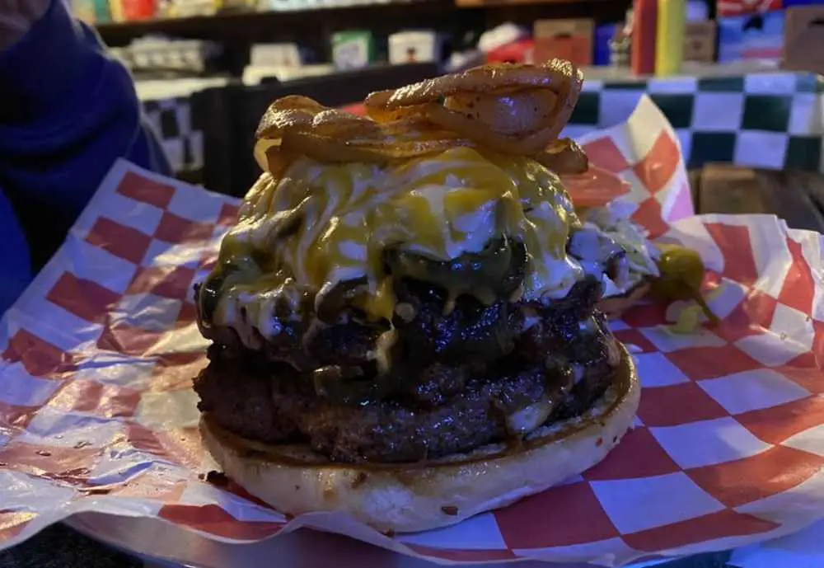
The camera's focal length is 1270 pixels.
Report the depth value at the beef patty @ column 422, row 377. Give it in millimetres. It's about 327 millimetres away.
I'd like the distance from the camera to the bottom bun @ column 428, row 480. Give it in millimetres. I'd estimate 320 millimetres.
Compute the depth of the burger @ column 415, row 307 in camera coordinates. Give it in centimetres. The depth is 32.5 centimetres.
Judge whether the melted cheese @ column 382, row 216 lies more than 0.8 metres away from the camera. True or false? false
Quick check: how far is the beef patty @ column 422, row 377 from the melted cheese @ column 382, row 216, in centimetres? Straight line: 4.3 centimetres.
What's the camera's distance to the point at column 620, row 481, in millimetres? I'd estimate 347 millimetres.
